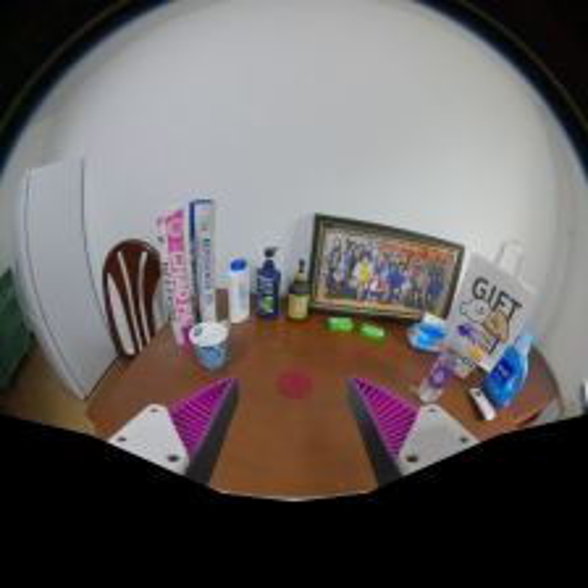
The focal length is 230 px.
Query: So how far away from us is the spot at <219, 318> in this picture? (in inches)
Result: 29.3
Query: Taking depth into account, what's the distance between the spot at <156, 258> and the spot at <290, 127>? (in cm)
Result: 69.7
